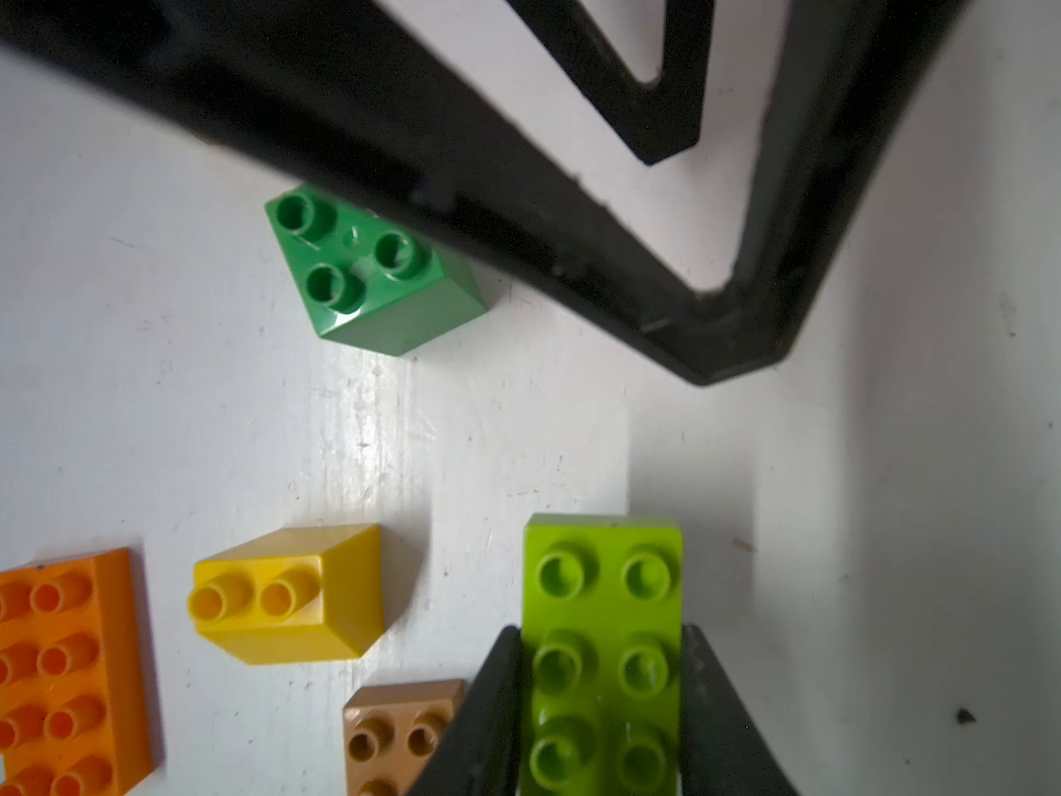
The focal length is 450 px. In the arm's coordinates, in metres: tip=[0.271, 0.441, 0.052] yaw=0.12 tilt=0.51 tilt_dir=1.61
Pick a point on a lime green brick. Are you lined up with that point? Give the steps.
Lime green brick: at (601, 585)
Spot straight below the gripper: (597, 648)
Offset right in the picture ≈ 0.000 m
Offset up in the picture ≈ 0.017 m
Picture right, in the arm's axes = (cos(yaw), sin(yaw)) = (cos(0.12), sin(0.12)) = (0.993, 0.120)
Picture up, in the arm's axes = (-sin(yaw), cos(yaw)) = (-0.120, 0.993)
Move = offset right × picture right + offset up × picture up = 0.000 × (0.993, 0.120) + 0.017 × (-0.120, 0.993) = (-0.002, 0.017) m
New position = tip + move = (0.271, 0.441) + (-0.002, 0.017) = (0.269, 0.458) m
Distance to move = √((-0.002)² + 0.017²) = 0.017 m
Lined up (within 0.02 m)? 0.017 < 0.02, so yes
